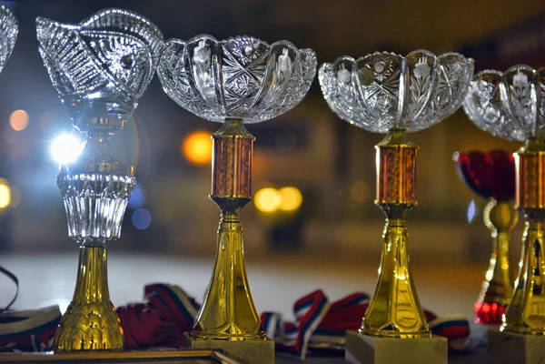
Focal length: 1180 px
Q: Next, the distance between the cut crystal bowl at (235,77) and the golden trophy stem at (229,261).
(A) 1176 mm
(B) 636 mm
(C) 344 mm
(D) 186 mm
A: (D)
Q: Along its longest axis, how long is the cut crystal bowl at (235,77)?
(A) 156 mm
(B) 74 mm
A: (A)
